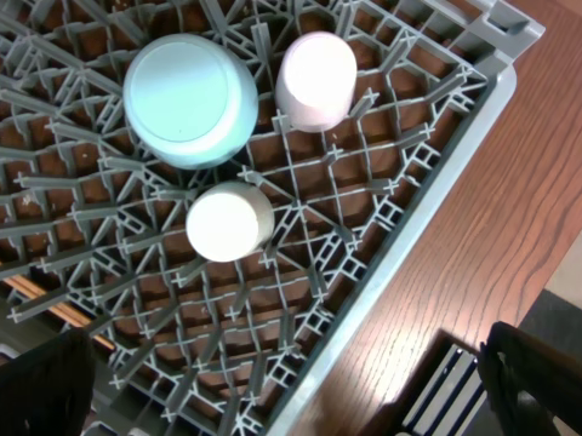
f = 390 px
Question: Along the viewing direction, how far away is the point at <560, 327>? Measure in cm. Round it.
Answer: About 121cm from the camera.

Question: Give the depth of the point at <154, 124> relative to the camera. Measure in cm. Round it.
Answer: It's 32cm away.

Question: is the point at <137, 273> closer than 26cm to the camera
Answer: Nope

